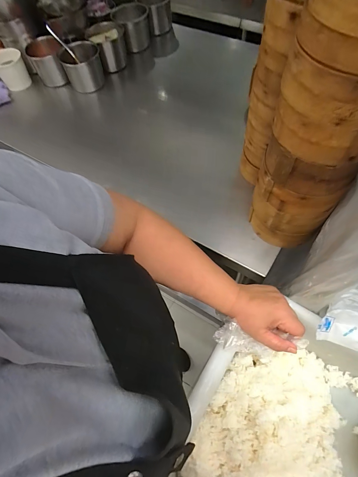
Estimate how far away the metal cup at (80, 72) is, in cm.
79.4
